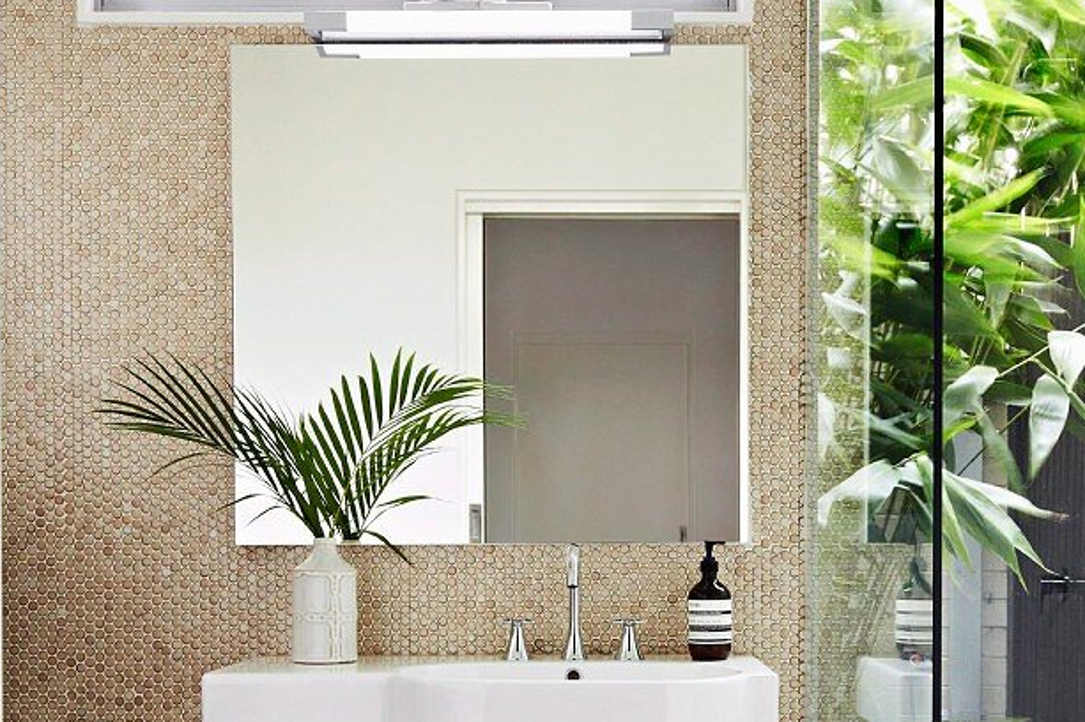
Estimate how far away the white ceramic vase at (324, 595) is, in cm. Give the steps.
Endpoints: (327, 540), (327, 666)
True size ≈ 23.4 cm
Size in the image = 666 - 540 = 126 px
Focal length ≈ 1490 px
Distance from the camera = focal length · true size / size in the image = 1490 · 23.4 / 126 = 276.7 cm
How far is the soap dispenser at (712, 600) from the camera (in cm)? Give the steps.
Endpoints: (709, 540), (708, 661)
True size ≈ 23.1 cm
Size in the image = √((709 - 708)² + (661 - 540)²) = 121 px
Distance from the camera = focal length · true size / size in the image = 1490 · 23.1 / 121 = 284.5 cm
